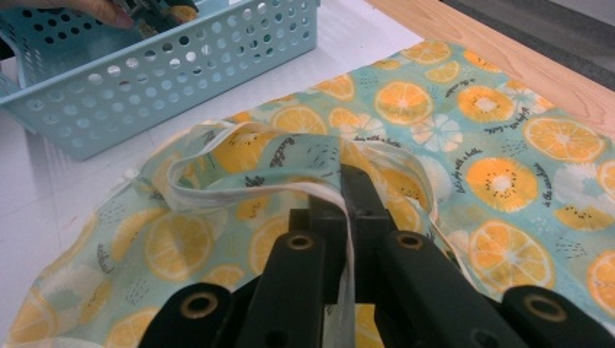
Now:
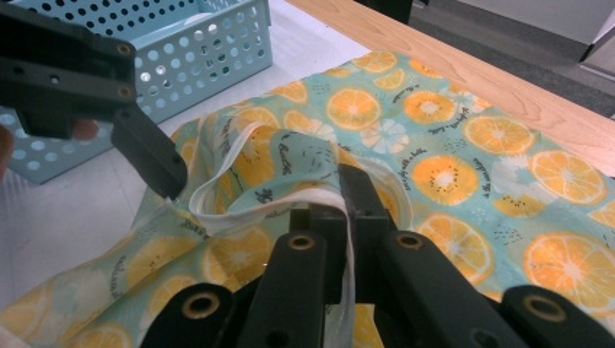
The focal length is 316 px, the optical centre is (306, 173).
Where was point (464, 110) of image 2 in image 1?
[524, 110]
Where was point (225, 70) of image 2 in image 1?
[269, 51]
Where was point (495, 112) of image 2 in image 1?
[559, 114]
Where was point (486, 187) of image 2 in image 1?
[547, 195]
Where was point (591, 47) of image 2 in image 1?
out of view
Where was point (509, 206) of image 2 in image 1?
[573, 218]
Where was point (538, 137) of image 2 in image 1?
[608, 144]
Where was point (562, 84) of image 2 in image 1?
[602, 78]
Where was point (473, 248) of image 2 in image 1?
[532, 260]
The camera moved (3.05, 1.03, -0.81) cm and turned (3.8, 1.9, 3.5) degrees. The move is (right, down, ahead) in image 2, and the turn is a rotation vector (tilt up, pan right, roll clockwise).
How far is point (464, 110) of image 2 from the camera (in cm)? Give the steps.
Same point in image 1: (524, 110)
Lens distortion: small
Corrected for the turn = (524, 110) rotated by (-3.8, -1.9, -3.5) degrees = (503, 120)
Parallax in x = 503 - 464 = 39 px
Pixels from centre = 503 - 306 = 197 px
Depth = (focal length * move right - pixels from centre * move ahead) / parallax = (316 * 3.05 - 197 * (-0.81)) / 39 = (963.8 - (-159.57)) / 39 = 1123.37 / 39 = 28.8 cm
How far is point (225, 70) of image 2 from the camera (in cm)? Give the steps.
Same point in image 1: (269, 51)
Lens distortion: small
Corrected for the turn = (269, 51) rotated by (-3.8, -1.9, -3.5) degrees = (253, 77)
Parallax in x = 253 - 225 = 28 px
Pixels from centre = 253 - 306 = -53 px
Depth = (focal length * move right - pixels from centre * move ahead) / parallax = (316 * 3.05 - (-53) * (-0.81)) / 28 = (963.8 - 42.93) / 28 = 920.87 / 28 = 32.9 cm
